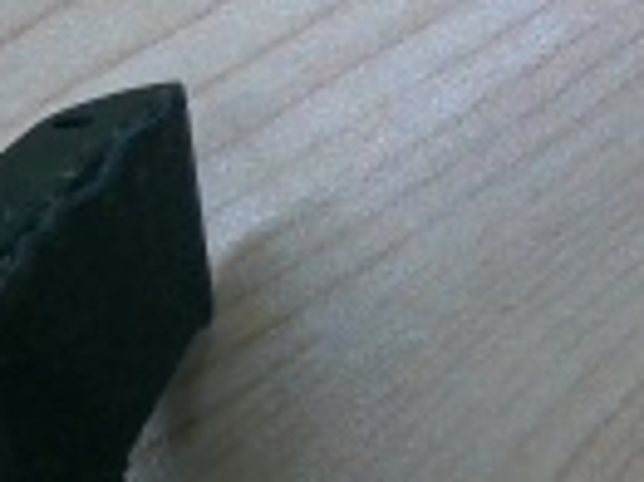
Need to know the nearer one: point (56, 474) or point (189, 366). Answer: Point (56, 474).
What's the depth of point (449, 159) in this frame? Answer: 11 cm.
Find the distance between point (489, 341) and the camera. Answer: 10 cm.
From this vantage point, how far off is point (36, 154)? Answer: 9 cm.
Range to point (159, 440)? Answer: 10 cm.
